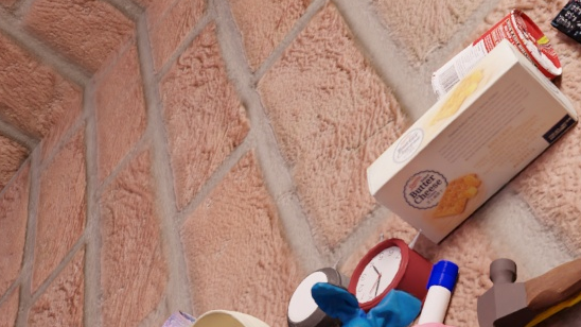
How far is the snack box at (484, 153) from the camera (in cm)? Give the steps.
Endpoints: (395, 214), (544, 76)
Physical span: about 21.4 cm
Span in pixels = sqrt((544 - 395)^2 + (214 - 76)^2) = 203 px
Focal length: about 970 px
Depth = focal length * physical span / span in pixels = 970 * 21.4 / 203 = 102.3 cm
